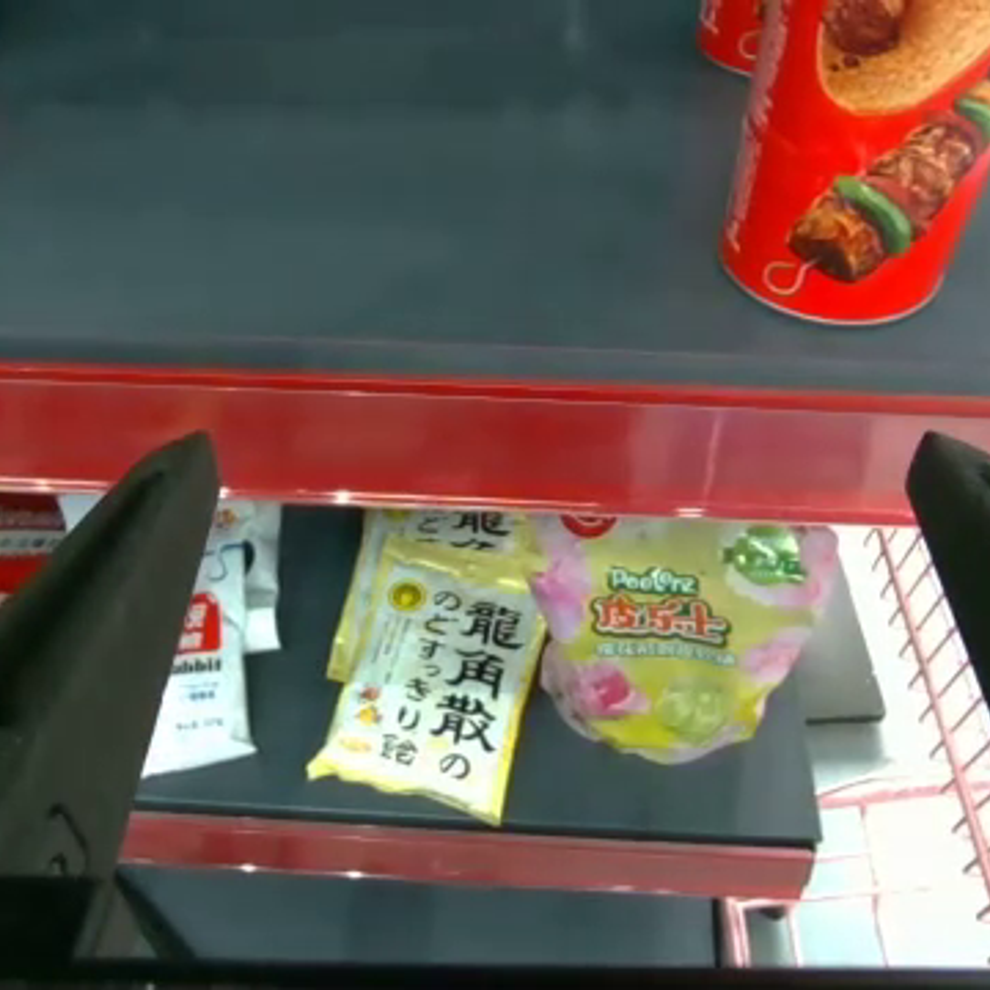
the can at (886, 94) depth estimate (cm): 20
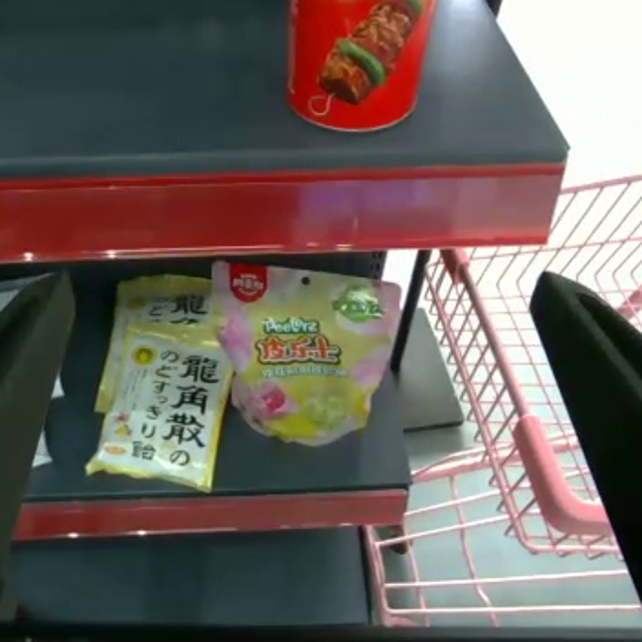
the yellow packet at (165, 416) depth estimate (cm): 64
